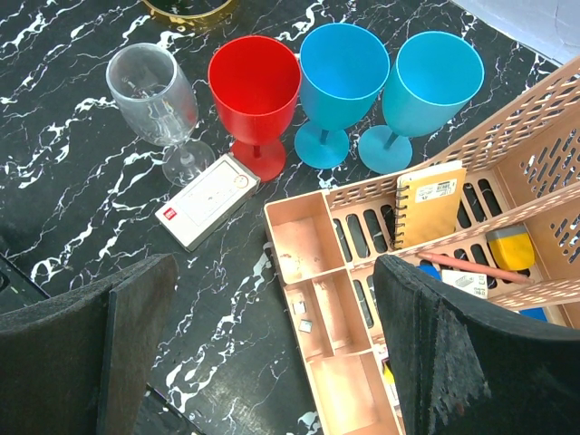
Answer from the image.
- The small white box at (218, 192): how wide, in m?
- 0.060m
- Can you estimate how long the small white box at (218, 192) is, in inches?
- 4.5in
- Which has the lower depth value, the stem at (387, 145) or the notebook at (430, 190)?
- the notebook
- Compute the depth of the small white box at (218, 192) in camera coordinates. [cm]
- 41.8cm
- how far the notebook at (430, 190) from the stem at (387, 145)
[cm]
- 10.6cm
